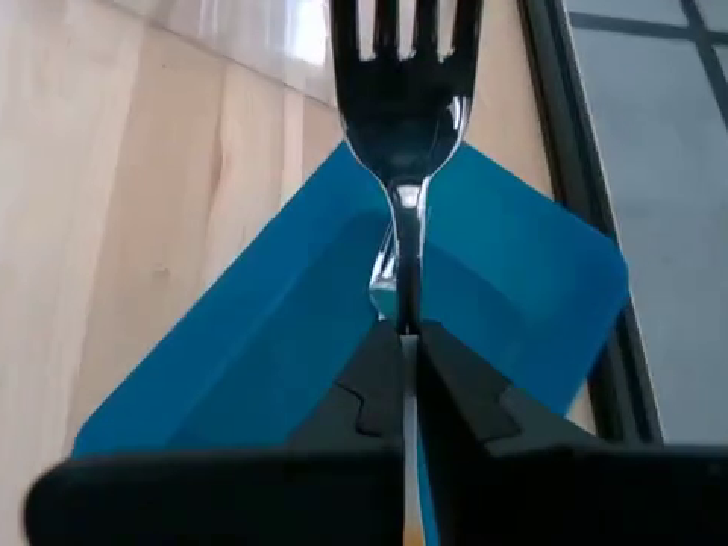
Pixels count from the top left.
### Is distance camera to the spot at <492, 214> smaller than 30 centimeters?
Yes

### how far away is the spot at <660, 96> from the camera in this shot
153.9 centimeters

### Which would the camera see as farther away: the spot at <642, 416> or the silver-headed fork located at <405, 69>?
The spot at <642, 416>

